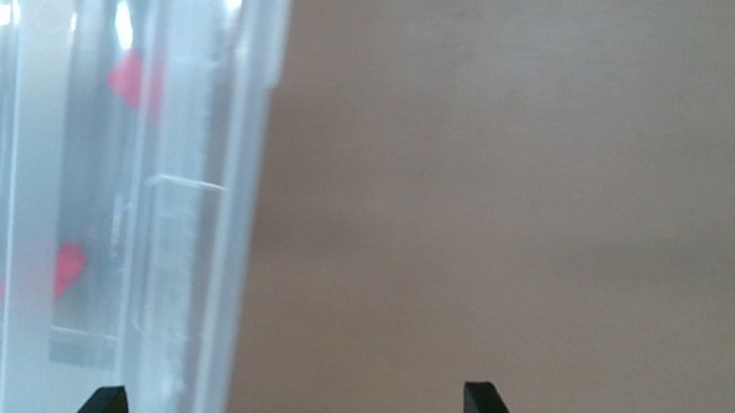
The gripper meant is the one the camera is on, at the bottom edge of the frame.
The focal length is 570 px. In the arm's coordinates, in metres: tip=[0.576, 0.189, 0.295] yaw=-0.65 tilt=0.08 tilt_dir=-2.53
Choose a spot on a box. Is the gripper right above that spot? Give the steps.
Box: pixel (256, 125)
Where the gripper would land: (326, 189)
Gap right in the picture ≈ -0.054 m
Gap up in the picture ≈ 0.052 m
Picture right, in the arm's axes = (cos(yaw), sin(yaw)) = (cos(-0.65), sin(-0.65)) = (0.796, -0.605)
Picture up, in the arm's axes = (-sin(yaw), cos(yaw)) = (0.605, 0.796)
Move = gap right * picture right + gap up * picture up = -0.054 * (0.796, -0.605) + 0.052 * (0.605, 0.796) = (-0.012, 0.074) m
Goal = tip + move = (0.576, 0.189) + (-0.012, 0.074) = (0.564, 0.263) m
Distance to move = sqrt((-0.012)^2 + 0.074^2) = 0.075 m
Lined up (within 0.02 m)? 0.075 >= 0.02, so no
